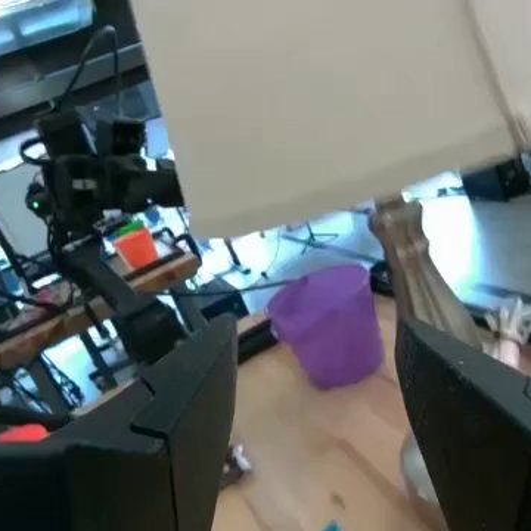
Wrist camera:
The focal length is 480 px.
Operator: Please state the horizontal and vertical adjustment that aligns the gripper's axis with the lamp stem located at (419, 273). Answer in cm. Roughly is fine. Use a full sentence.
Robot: To line the gripper up with the lamp stem located at (419, 273) in its own frame, it should move 8 centimeters to the right and 7 centimeters down.
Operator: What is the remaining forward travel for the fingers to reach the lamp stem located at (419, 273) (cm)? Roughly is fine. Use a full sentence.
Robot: The gripper's remaining advance to be level with the lamp stem located at (419, 273) is 21 centimeters.
